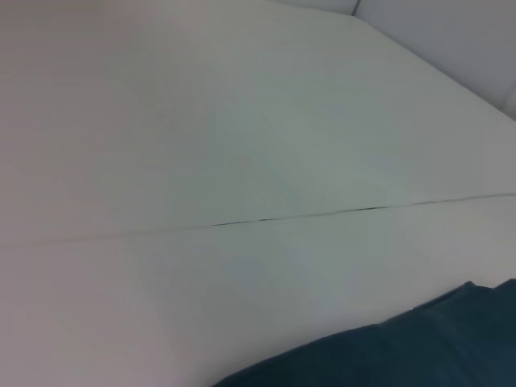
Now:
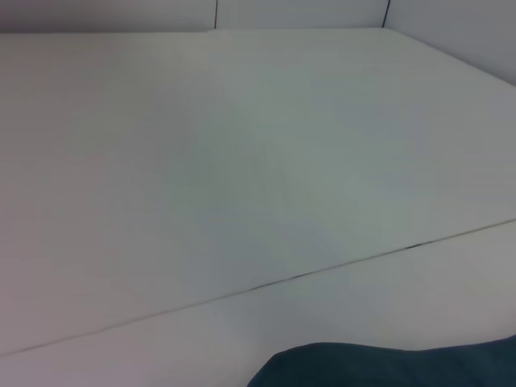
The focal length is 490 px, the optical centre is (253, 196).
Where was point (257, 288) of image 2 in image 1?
[217, 227]
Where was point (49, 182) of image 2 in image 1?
[13, 102]
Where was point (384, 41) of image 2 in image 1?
[352, 28]
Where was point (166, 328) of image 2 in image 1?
[128, 250]
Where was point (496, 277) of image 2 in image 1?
[432, 245]
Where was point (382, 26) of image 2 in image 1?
[352, 14]
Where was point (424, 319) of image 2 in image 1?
[367, 271]
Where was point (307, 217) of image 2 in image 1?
[269, 172]
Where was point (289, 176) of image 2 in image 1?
[254, 134]
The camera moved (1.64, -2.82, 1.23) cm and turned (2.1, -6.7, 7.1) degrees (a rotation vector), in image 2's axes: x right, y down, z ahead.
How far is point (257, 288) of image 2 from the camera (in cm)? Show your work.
Match in image 1: (217, 227)
Lens distortion: small
With the camera's turn undone = (217, 227) rotated by (-2.1, 6.7, -7.1) degrees = (279, 246)
Disparity in y = 246 - 288 = -42 px
Pixels from centre = 246 - 196 = 50 px
Depth = (focal length · move down - pixels from centre · move ahead) / disparity = (490 · (-2.82) - 50 · 1.23) / (-42) = (-1381.8 - 61.5) / (-42) = -1443.3 / (-42) = 34.4 cm
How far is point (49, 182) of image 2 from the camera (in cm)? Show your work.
Match in image 1: (13, 102)
Lens distortion: small
With the camera's turn undone = (13, 102) rotated by (-2.1, 6.7, -7.1) degrees = (73, 150)
Disparity in y = 150 - 182 = -32 px
Pixels from centre = 150 - 196 = -46 px
Depth = (focal length · move down - pixels from centre · move ahead) / disparity = (490 · (-2.82) - (-46) · 1.23) / (-32) = (-1381.8 - (-56.58)) / (-32) = -1325.22 / (-32) = 41.4 cm
